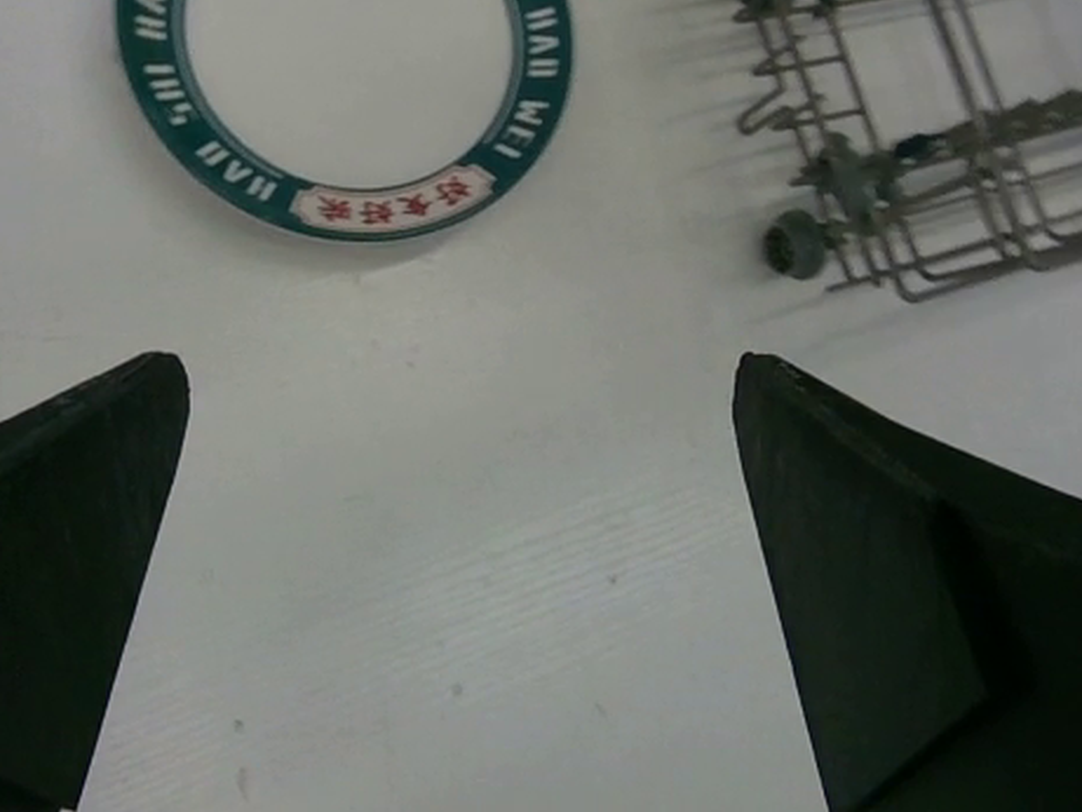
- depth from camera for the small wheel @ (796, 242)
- approx. 445 millimeters
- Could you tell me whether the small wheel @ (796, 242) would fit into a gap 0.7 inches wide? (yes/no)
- no
